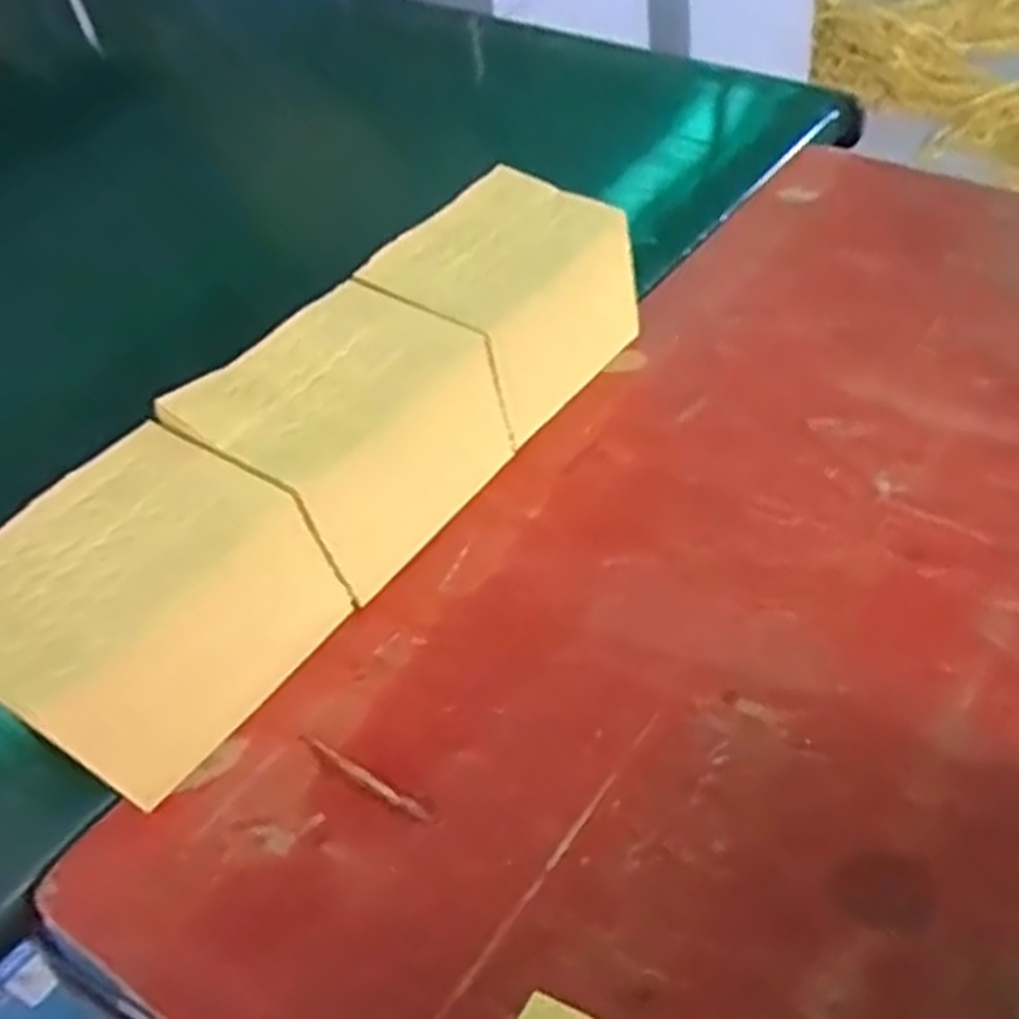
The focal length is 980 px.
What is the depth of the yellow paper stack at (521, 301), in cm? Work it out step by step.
Endpoints: (448, 203), (605, 367)
True size ≈ 17.0 cm
Size in the image = √((605 − 448)² + (367 − 203)²) = 227 px
Depth = focal length × true size ÷ size in the image = 980 × 17.0 ÷ 227 = 73.4 cm
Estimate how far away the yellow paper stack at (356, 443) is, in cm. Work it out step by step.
Endpoints: (166, 393), (373, 597)
True size ≈ 19.2 cm
Size in the image = √((373 − 166)² + (597 − 393)²) = 291 px
Depth = focal length × true size ÷ size in the image = 980 × 19.2 ÷ 291 = 64.7 cm
